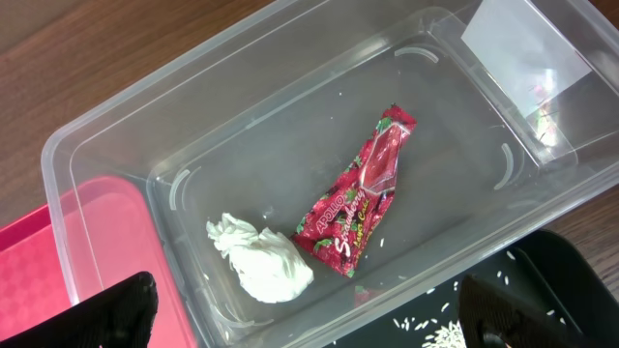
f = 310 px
Is 7cm more than the distance from the fingertips to the red wrapper at pixel (336, 227)?
no
